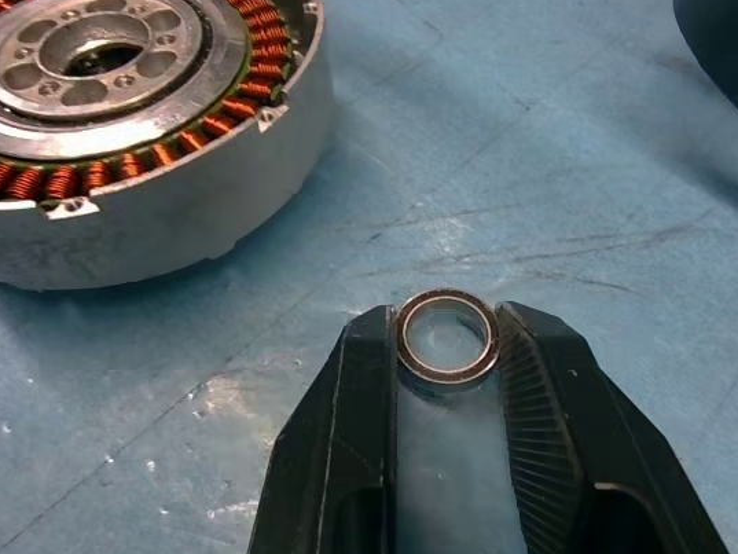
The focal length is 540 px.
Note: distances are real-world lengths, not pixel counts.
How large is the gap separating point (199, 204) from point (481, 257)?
59mm

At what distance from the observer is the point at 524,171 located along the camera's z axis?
0.13m

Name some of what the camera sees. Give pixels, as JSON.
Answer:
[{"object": "small silver ring", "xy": [448, 337]}]

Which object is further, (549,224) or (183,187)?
(549,224)

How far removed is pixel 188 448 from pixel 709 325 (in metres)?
0.10

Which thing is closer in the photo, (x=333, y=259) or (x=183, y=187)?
(x=183, y=187)

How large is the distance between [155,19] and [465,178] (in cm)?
7.8

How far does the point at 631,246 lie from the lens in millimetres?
119

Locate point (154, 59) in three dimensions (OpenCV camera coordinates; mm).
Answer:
(-44, -45, 111)

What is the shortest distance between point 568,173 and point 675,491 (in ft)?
0.28

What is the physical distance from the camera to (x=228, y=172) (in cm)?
9.5

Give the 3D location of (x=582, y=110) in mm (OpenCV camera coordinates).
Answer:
(57, -44, 141)

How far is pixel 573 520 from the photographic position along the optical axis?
63 mm

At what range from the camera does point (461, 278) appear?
0.380 ft

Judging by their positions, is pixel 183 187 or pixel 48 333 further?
pixel 48 333

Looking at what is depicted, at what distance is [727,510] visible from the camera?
0.09 meters

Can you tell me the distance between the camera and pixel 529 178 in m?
0.13

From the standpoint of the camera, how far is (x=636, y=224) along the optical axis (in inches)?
4.79
